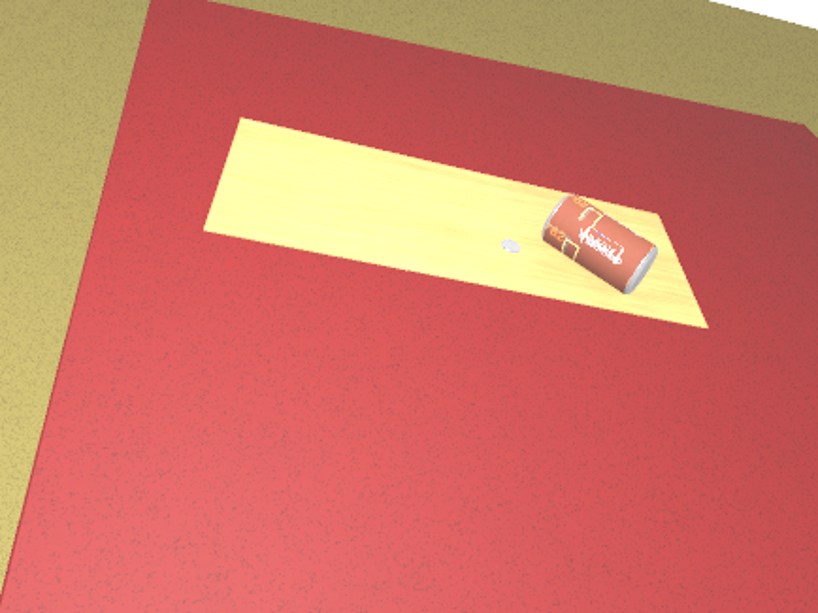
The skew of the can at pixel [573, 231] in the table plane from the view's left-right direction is 38 deg.
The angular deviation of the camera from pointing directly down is 49 deg.
